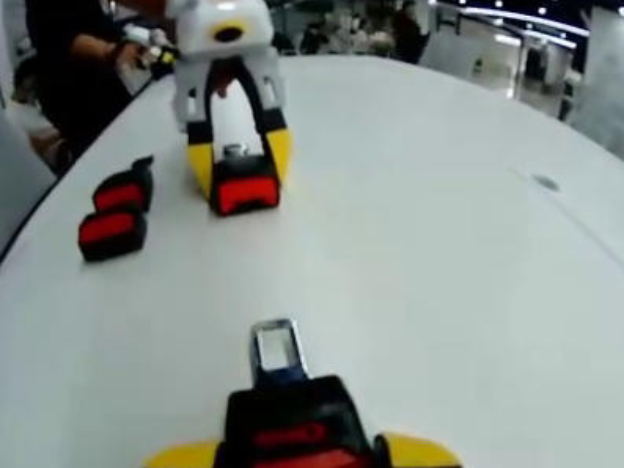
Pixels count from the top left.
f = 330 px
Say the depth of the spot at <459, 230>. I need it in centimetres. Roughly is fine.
I'd estimate 24 centimeters.
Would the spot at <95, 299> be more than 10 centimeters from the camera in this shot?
yes
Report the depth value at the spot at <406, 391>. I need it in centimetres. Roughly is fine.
13 centimeters.
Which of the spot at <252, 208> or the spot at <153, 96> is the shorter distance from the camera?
The spot at <252, 208> is closer to the camera.
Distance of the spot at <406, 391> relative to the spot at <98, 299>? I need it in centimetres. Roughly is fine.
About 19 centimeters.
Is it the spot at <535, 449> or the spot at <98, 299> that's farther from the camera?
The spot at <98, 299> is the more distant one.
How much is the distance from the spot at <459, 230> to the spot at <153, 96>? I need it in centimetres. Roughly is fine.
Roughly 94 centimeters.
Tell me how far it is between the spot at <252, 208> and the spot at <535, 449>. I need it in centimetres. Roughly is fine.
Approximately 24 centimeters.
